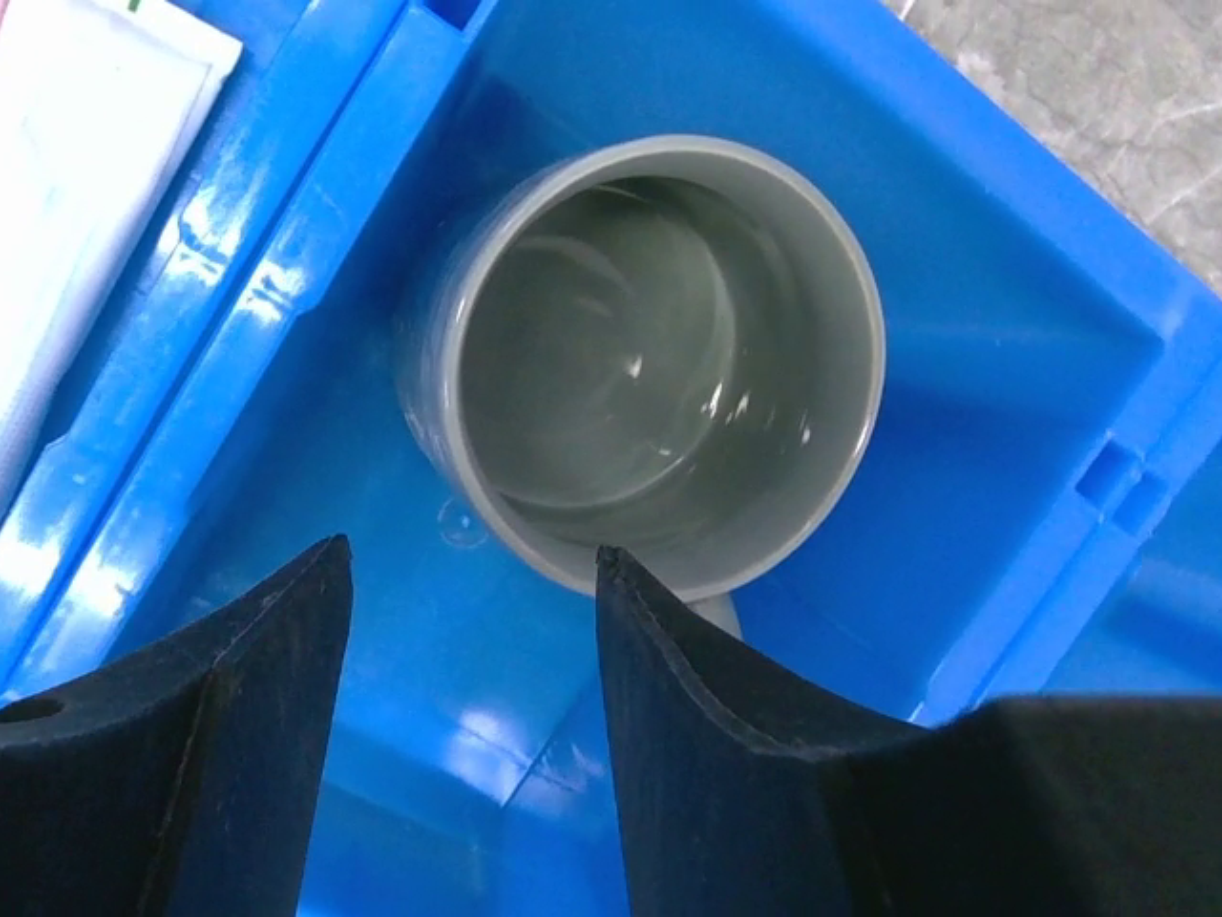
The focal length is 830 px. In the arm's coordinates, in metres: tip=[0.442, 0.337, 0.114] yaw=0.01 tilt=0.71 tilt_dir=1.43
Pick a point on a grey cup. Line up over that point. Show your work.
Grey cup: at (644, 319)
Going straight down, the gripper lands at: (440, 461)
Gap right in the picture ≈ 0.056 m
Gap up in the picture ≈ 0.040 m
Picture right, in the arm's axes = (cos(yaw), sin(yaw)) = (cos(0.01), sin(0.01)) = (1.000, 0.010)
Picture up, in the arm's axes = (-sin(yaw), cos(yaw)) = (-0.010, 1.000)
Move = gap right × picture right + gap up × picture up = 0.056 × (1.000, 0.010) + 0.040 × (-0.010, 1.000) = (0.056, 0.041) m
Goal = tip + move = (0.442, 0.337) + (0.056, 0.041) = (0.498, 0.378) m
Length of the move = √(0.056² + 0.041²) = 0.069 m
Lined up before the move (within 0.02 m)? 0.069 ≥ 0.02, so no
